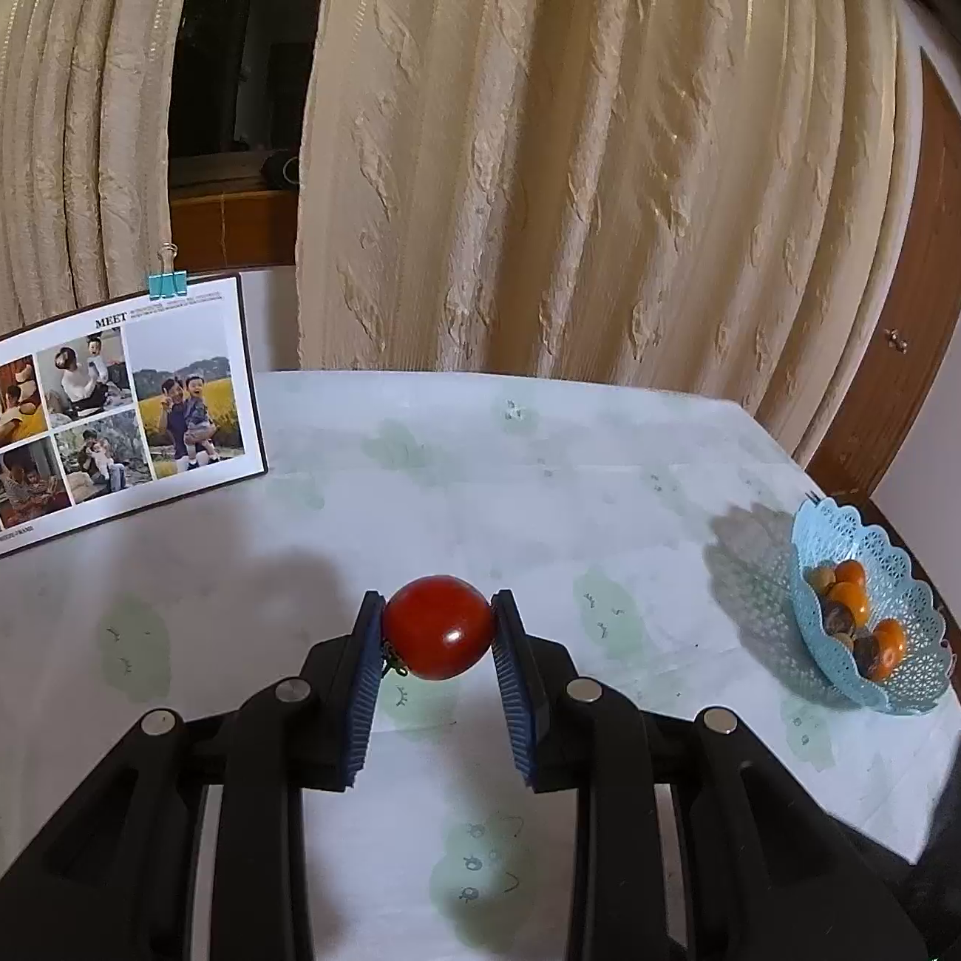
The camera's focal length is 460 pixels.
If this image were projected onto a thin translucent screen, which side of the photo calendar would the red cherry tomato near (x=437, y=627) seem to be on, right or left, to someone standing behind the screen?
left

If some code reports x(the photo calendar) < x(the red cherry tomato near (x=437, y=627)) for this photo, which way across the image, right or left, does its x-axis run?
right

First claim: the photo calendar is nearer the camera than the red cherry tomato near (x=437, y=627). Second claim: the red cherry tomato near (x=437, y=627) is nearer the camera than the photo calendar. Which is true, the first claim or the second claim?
the second claim

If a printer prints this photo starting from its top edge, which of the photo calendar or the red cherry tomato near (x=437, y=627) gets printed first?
the photo calendar

